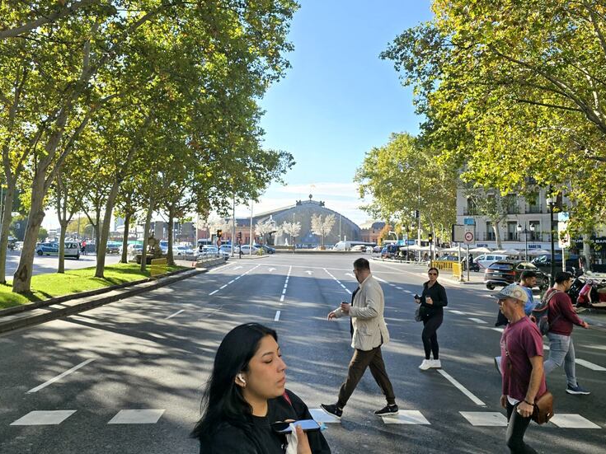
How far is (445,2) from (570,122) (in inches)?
342

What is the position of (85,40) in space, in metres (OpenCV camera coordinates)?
(-5.77, -4.94, 13.34)

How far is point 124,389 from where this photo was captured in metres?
6.91

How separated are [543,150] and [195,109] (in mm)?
12135

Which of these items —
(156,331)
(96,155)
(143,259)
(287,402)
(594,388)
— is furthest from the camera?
(143,259)

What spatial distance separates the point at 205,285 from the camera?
84.4 feet

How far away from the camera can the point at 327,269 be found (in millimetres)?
45499

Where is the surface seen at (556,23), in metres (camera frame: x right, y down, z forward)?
(7.12, -5.71, 14.29)

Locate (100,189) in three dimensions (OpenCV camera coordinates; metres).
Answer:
(-12.39, -2.31, 30.76)

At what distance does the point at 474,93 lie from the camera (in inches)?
598

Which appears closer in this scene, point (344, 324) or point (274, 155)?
point (344, 324)

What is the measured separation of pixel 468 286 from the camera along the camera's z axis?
30.2 meters

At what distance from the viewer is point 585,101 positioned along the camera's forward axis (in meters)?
16.1

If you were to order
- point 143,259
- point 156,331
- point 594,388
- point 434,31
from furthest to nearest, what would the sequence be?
point 143,259 → point 434,31 → point 156,331 → point 594,388

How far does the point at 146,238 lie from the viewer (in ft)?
103

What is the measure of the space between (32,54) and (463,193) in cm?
4859

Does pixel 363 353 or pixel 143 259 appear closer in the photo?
pixel 363 353

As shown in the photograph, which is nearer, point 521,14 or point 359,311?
point 359,311

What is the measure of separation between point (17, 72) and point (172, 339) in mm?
11389

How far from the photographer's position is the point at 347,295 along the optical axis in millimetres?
21415

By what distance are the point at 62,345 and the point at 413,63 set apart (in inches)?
452

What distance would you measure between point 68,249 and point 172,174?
996 inches

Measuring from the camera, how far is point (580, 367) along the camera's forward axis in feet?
30.0
